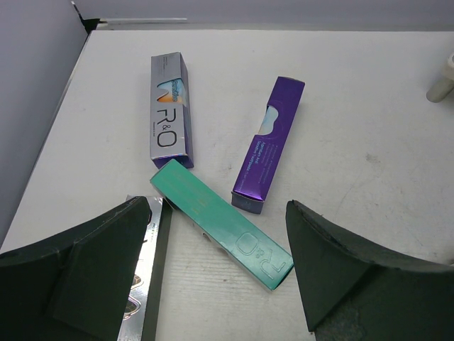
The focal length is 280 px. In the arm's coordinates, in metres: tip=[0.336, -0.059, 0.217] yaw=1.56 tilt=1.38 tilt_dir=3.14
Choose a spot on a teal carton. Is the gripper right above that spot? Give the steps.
Teal carton: at (251, 248)
Where the gripper would land: (231, 270)
Gap right in the picture ≈ 0.023 m
Gap up in the picture ≈ 0.014 m
Picture right, in the arm's axes = (cos(yaw), sin(yaw)) = (cos(1.56), sin(1.56)) = (0.011, 1.000)
Picture up, in the arm's axes = (-sin(yaw), cos(yaw)) = (-1.000, 0.011)
Move = gap right × picture right + gap up × picture up = 0.023 × (0.011, 1.000) + 0.014 × (-1.000, 0.011) = (-0.014, 0.023) m
Target = tip + move = (0.336, -0.059) + (-0.014, 0.023) = (0.322, -0.036) m
Distance to move = √((-0.014)² + 0.023²) = 0.027 m
Lined up (within 0.02 m)? 0.027 ≥ 0.02, so no
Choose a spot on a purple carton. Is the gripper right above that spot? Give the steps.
Purple carton: at (257, 170)
Where the gripper would land: (231, 270)
Gap right in the picture ≈ 0.033 m
Gap up in the picture ≈ 0.103 m
Picture right, in the arm's axes = (cos(yaw), sin(yaw)) = (cos(1.56), sin(1.56)) = (0.011, 1.000)
Picture up, in the arm's axes = (-sin(yaw), cos(yaw)) = (-1.000, 0.011)
Move = gap right × picture right + gap up × picture up = 0.033 × (0.011, 1.000) + 0.103 × (-1.000, 0.011) = (-0.103, 0.034) m
Target = tip + move = (0.336, -0.059) + (-0.103, 0.034) = (0.233, -0.025) m
Distance to move = √((-0.103)² + 0.034²) = 0.108 m
Lined up (within 0.02 m)? 0.108 ≥ 0.02, so no
